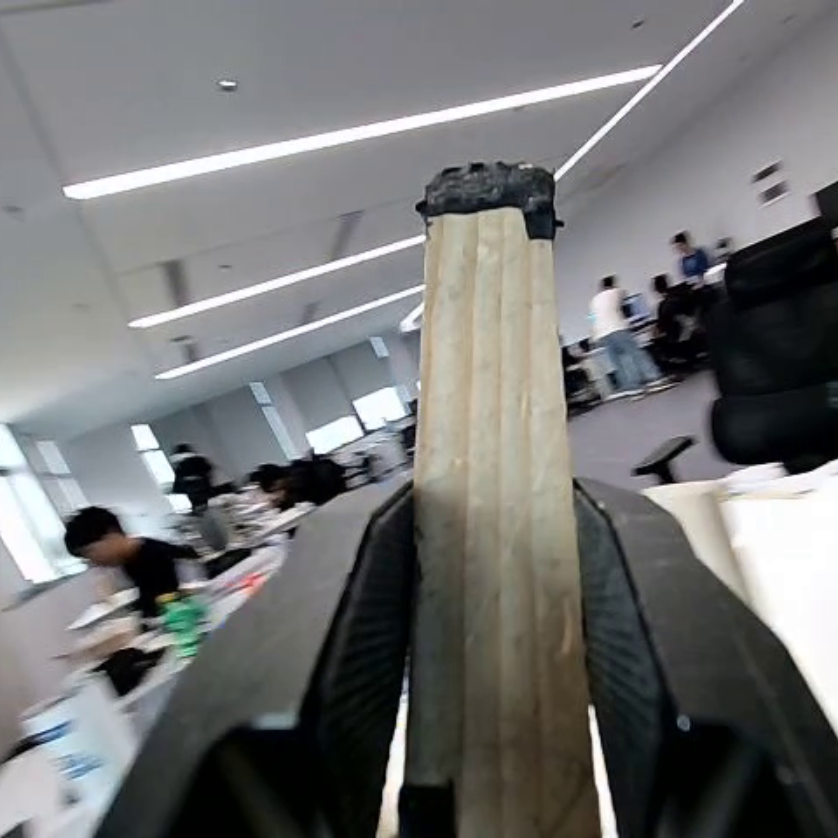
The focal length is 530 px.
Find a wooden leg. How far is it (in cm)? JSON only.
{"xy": [493, 386], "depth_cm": 9.9}
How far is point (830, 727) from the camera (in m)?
0.049
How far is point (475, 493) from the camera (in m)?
0.089
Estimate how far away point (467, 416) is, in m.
0.096
